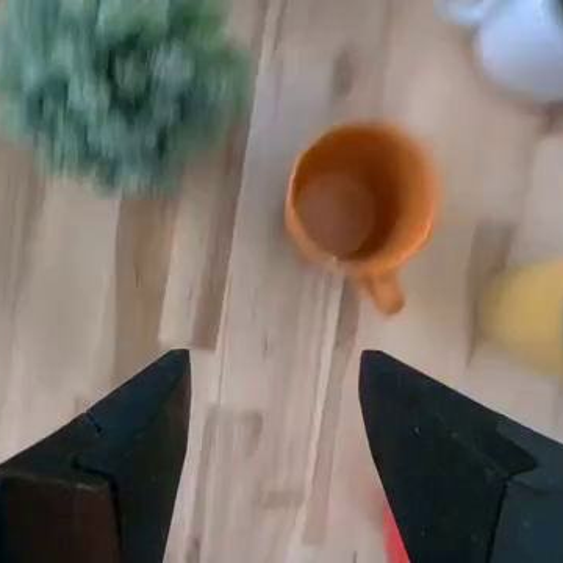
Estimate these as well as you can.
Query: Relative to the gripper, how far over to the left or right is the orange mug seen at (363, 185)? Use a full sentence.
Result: The left/right displacement of the orange mug seen at (363, 185) relative to the tool tip is 8.3 cm right.
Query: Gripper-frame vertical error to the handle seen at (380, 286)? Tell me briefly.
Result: It's 4.8 cm down in the gripper's frame.
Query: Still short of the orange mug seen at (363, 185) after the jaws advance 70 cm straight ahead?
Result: No.
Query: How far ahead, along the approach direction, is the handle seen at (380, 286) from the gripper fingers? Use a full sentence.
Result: The approach-axis offset between the TCP and the handle seen at (380, 286) is 18.8 cm.
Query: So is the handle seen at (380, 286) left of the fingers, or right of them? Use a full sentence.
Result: Relative to the gripper, the handle seen at (380, 286) is on the right.
